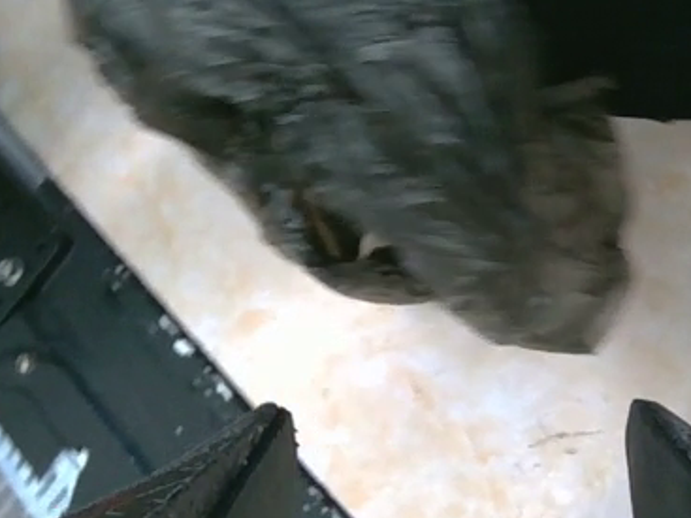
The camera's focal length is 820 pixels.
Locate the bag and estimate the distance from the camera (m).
(379, 91), 0.163 m

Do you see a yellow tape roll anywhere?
No

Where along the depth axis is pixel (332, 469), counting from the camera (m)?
0.385 m

